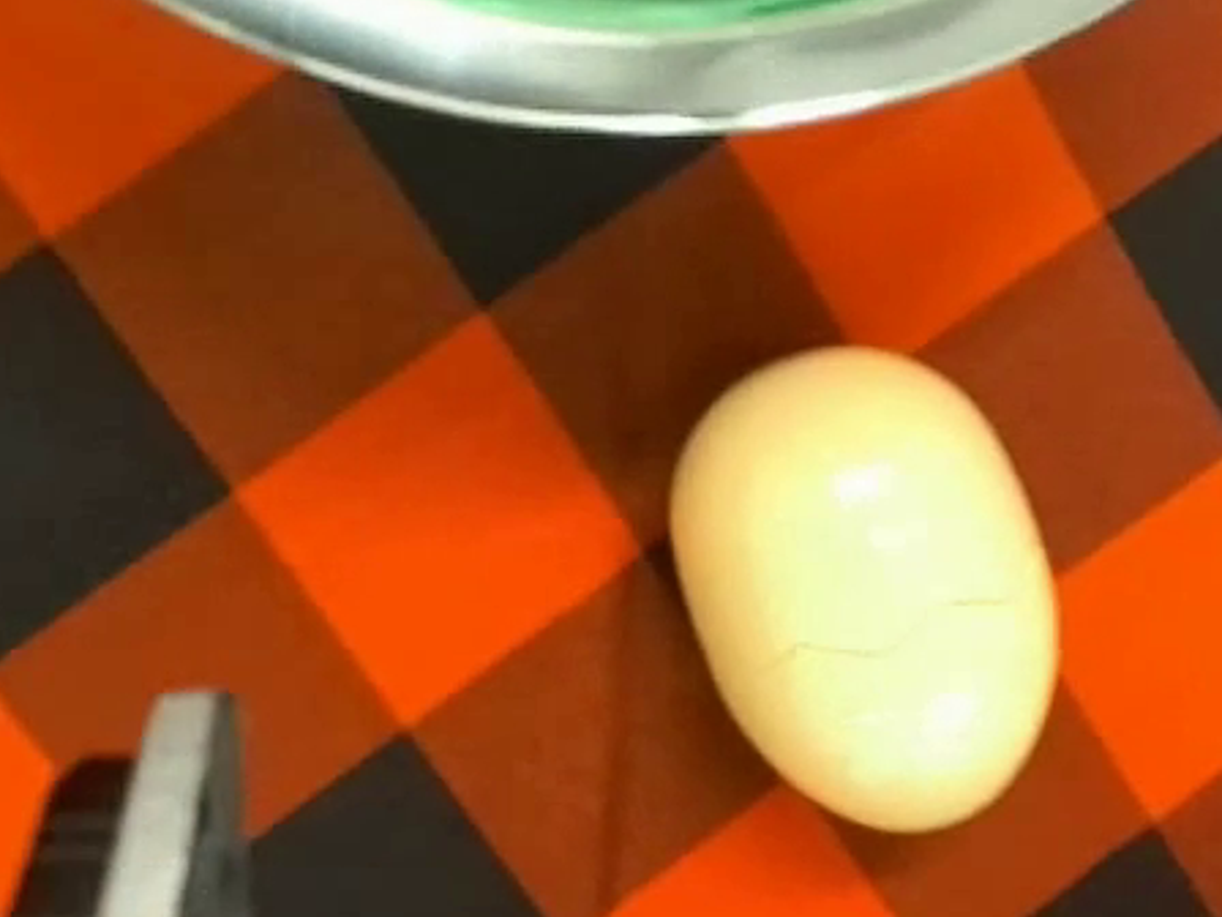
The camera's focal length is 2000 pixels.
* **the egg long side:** 6.1 centimeters
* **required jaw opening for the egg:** 4.3 centimeters
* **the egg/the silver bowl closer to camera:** the silver bowl
